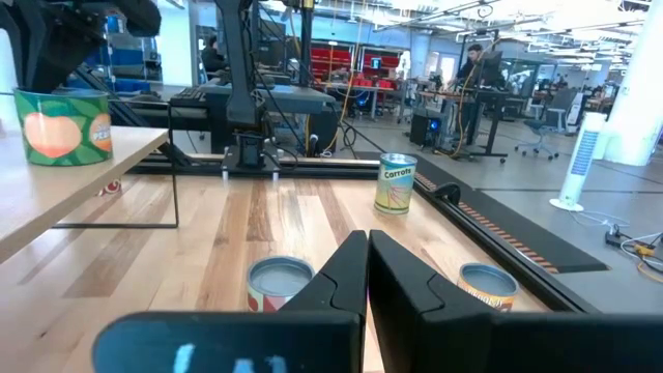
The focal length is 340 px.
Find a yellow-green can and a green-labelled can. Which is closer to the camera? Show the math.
Yellow-green can: pixel (397, 164), depth ~ 59.8 cm
Green-labelled can: pixel (63, 115), depth ~ 26.6 cm
Compare the depths: 26.6 < 59.8
Answer: green-labelled can
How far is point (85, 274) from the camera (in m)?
0.379
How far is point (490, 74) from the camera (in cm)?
479.1
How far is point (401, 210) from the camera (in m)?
0.628
